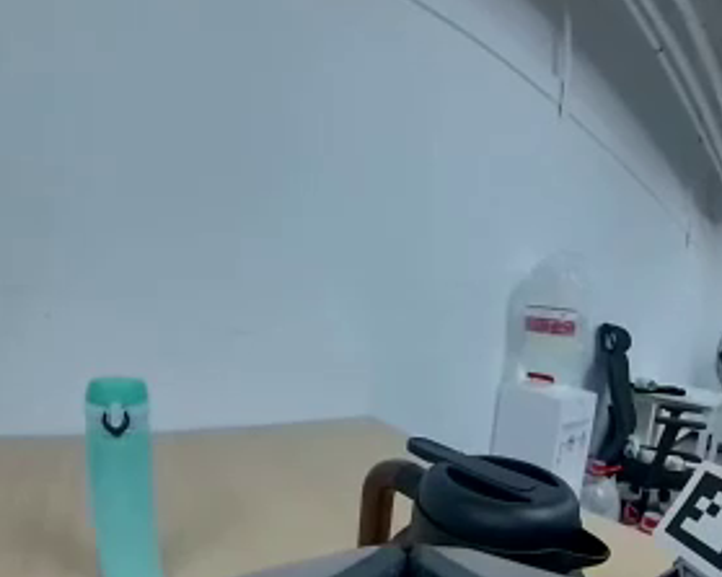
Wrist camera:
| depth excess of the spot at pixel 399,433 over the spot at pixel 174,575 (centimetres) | 64.4 |
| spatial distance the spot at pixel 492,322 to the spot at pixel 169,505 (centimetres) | 130.9 |
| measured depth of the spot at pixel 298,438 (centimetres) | 89.7 |
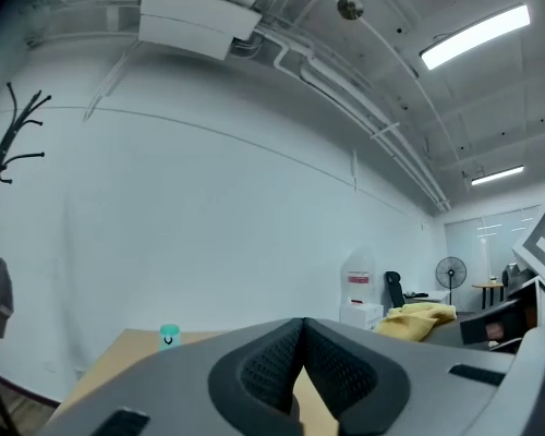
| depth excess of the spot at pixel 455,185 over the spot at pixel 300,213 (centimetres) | 167.0 |
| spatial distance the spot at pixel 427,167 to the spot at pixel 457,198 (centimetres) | 234.4 |
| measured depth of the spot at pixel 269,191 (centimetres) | 141.5 |
